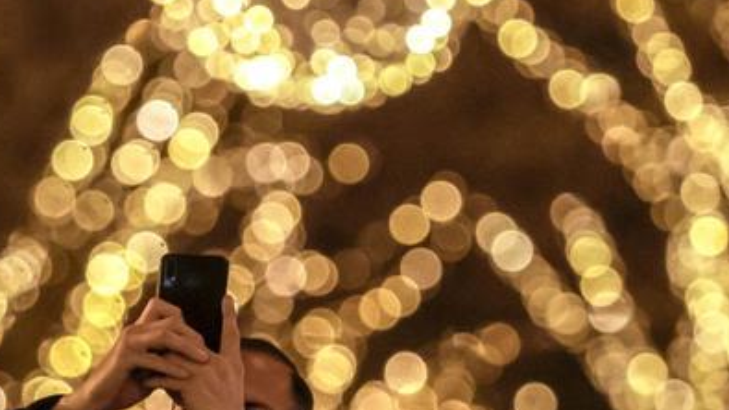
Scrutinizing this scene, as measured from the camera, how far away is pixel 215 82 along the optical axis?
1362 cm

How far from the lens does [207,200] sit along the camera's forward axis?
14.2 metres

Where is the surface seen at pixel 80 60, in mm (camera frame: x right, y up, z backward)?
(-861, 439, -14648)

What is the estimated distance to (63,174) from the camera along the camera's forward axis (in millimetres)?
13880

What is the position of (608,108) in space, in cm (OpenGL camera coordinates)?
(72, 29, -1436)

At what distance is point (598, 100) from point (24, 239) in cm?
175

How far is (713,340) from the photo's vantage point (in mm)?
14393

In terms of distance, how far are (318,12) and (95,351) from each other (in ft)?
14.2

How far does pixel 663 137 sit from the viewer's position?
14196mm

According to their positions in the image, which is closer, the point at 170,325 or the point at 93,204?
the point at 170,325

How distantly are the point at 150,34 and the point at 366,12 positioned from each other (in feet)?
16.0

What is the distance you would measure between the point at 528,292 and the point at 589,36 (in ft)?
2.84

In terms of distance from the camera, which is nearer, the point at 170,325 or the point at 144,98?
the point at 170,325

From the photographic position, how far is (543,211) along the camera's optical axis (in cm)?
1494

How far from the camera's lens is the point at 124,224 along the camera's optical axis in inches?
535

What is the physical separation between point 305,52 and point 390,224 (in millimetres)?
5841

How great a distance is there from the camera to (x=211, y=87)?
44.9ft

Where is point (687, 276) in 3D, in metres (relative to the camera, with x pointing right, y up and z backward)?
(0.97, -0.21, -14.63)

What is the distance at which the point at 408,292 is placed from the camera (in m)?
15.2

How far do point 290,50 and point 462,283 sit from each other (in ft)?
19.7

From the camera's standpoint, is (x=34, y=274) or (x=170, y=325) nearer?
(x=170, y=325)
